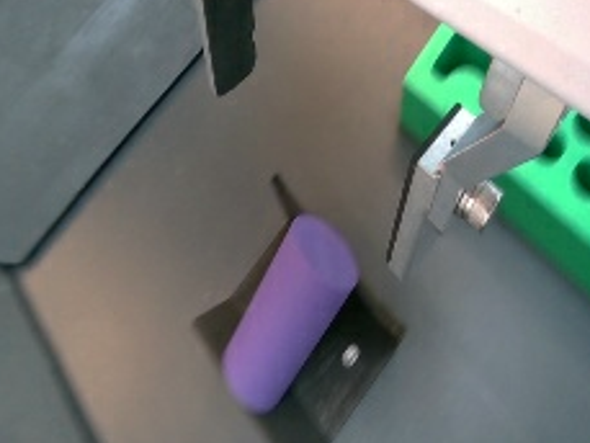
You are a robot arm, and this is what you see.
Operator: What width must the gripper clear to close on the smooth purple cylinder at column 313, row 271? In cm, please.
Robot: about 4.9 cm
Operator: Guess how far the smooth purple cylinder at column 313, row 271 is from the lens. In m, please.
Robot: about 0.236 m
